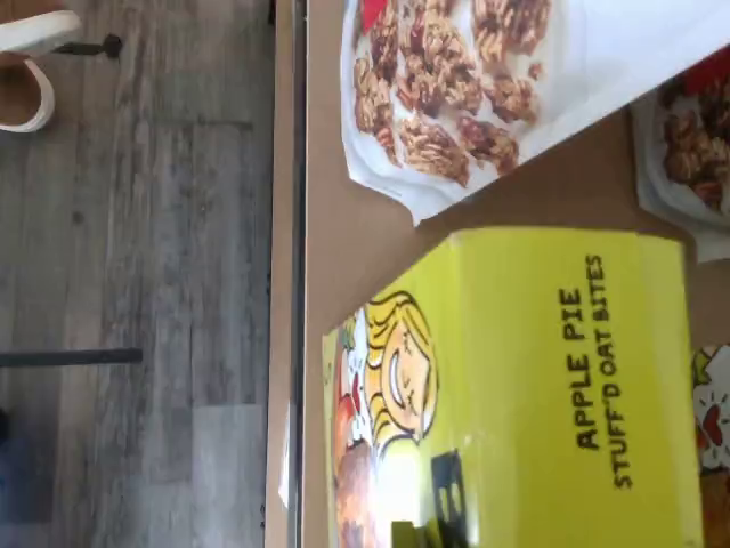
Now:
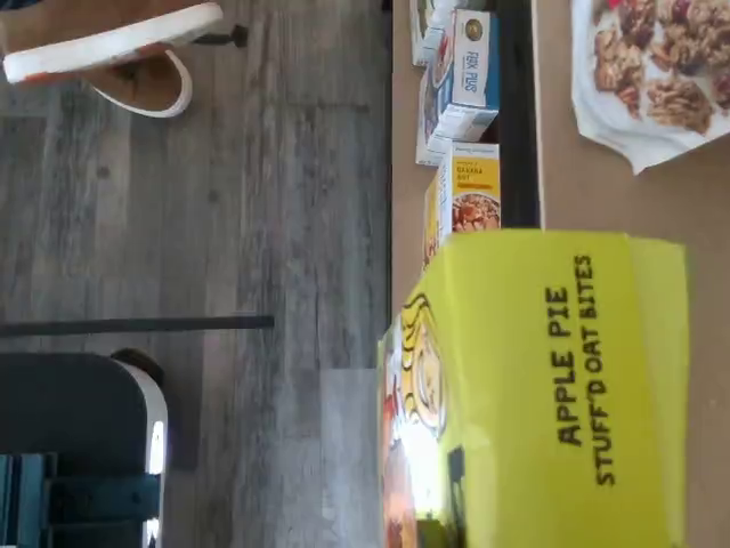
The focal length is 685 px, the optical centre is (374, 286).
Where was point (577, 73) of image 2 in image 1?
[343, 107]
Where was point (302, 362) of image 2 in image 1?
[173, 399]
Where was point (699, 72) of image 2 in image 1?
[441, 114]
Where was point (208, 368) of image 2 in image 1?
[65, 407]
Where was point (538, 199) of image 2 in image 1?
[304, 253]
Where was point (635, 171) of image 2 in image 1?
[415, 223]
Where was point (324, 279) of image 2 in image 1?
[200, 308]
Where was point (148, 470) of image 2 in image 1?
out of view
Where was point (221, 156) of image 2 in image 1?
[88, 175]
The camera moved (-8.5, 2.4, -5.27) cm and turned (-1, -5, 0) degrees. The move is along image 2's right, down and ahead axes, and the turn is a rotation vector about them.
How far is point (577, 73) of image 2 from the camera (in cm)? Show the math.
In image 1: (343, 107)
Lens distortion: small
Without the rotation = (343, 107) rotated by (1, 5, 0) degrees = (403, 94)
Shift in x = 403 - 577 = -174 px
Pixels from centre = 403 - 374 = 29 px
Depth = (focal length * move right - pixels from centre * move ahead) / shift = (685 * (-8.5) - 29 * (-5.27)) / (-174) = (-5822.5 - (-152.83)) / (-174) = -5669.67 / (-174) = 32.6 cm
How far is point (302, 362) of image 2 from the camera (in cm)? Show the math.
In image 1: (173, 399)
Lens distortion: small
Without the rotation = (173, 399) rotated by (1, 5, 0) degrees = (237, 384)
Shift in x = 237 - 302 = -65 px
Pixels from centre = 237 - 374 = -137 px
Depth = (focal length * move right - pixels from centre * move ahead) / shift = (685 * (-8.5) - (-137) * (-5.27)) / (-65) = (-5822.5 - 721.99) / (-65) = -6544.49 / (-65) = 100.7 cm
